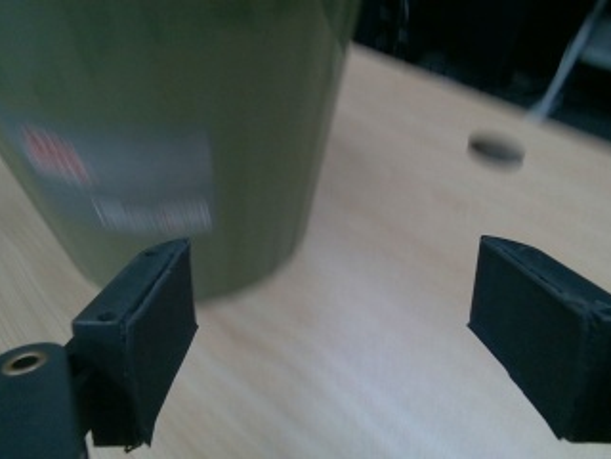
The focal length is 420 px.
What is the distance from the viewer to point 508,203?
320 mm

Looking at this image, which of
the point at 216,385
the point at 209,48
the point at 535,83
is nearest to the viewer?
the point at 209,48

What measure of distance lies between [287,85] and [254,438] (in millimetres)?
153

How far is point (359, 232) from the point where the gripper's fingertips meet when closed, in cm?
17.6

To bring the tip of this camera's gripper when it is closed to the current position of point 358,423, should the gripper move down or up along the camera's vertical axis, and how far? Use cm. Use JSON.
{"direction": "down", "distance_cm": 8.5}

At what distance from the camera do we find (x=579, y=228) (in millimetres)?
306

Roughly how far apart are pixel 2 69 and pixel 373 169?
0.259 metres

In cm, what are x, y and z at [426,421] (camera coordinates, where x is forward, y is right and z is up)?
(20.0, 5.8, -9.2)

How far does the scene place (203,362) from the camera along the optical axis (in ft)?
0.692

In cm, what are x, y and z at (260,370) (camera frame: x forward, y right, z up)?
(21.1, -2.3, -7.1)

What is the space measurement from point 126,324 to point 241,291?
0.596 ft

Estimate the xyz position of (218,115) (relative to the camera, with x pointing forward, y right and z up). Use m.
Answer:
(0.149, -0.031, 0.041)

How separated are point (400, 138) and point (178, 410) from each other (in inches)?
11.21

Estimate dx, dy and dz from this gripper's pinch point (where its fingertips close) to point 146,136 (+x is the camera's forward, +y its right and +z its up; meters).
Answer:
(0.034, -0.063, 0.040)

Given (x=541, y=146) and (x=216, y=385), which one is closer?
(x=216, y=385)

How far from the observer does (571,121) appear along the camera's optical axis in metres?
1.755

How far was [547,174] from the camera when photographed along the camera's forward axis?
0.352 m

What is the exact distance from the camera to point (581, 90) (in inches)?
72.31

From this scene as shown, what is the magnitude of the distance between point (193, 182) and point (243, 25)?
0.211 feet

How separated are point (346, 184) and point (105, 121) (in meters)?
0.208

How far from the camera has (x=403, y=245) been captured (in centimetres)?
28.0

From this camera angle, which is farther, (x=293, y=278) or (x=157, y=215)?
(x=293, y=278)

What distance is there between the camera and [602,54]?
5.183ft

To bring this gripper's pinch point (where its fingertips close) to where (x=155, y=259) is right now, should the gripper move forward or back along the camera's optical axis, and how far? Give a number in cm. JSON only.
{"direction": "back", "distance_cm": 3.1}

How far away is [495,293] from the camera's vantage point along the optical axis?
86mm

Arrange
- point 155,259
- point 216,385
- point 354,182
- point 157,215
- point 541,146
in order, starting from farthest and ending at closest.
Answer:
1. point 541,146
2. point 354,182
3. point 216,385
4. point 157,215
5. point 155,259

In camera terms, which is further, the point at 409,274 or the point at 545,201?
the point at 545,201
